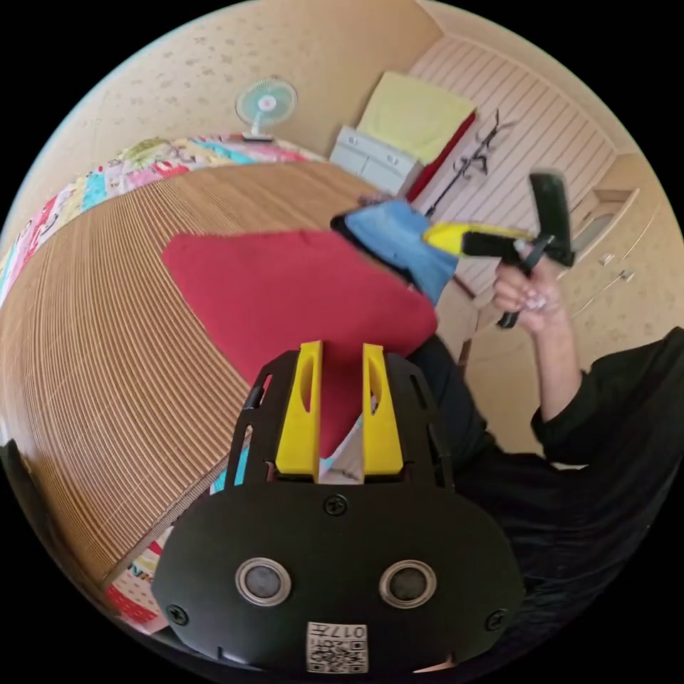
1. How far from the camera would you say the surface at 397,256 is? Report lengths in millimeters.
475 millimeters.
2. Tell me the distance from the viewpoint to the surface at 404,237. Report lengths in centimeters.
49.0 centimeters.
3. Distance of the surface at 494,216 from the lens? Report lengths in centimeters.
168.5 centimeters.
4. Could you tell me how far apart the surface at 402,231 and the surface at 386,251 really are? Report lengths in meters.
0.102 meters.
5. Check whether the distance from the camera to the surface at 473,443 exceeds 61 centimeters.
No.
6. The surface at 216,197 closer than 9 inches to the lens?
No.
